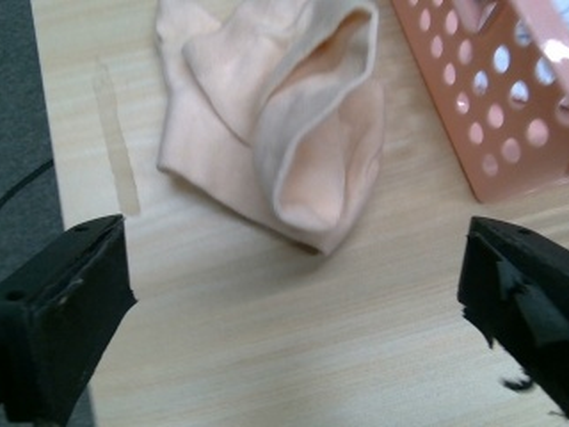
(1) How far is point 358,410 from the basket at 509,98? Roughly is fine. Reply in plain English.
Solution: My estimate is 136 mm.
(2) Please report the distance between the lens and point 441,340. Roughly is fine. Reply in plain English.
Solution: Depth: 172 mm.
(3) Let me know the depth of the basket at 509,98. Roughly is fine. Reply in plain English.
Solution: The depth is 145 mm.
